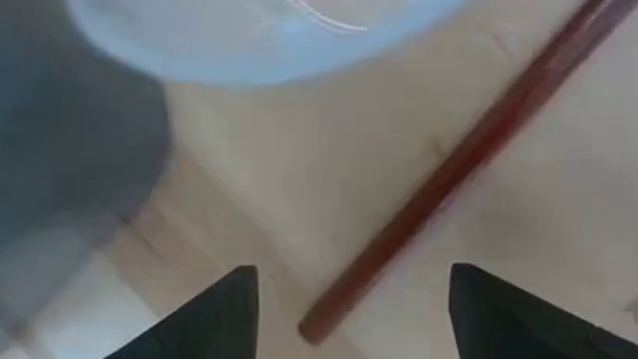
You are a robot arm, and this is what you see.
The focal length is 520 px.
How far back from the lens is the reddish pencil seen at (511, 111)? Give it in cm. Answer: 11.1 centimetres.
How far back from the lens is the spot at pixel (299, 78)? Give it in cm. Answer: 12.0 centimetres.
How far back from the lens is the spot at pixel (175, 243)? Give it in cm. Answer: 13.3 centimetres.
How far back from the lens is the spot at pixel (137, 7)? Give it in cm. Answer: 12.6 centimetres.
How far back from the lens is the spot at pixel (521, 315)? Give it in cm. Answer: 7.9 centimetres.
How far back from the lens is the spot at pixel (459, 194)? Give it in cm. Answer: 11.6 centimetres.
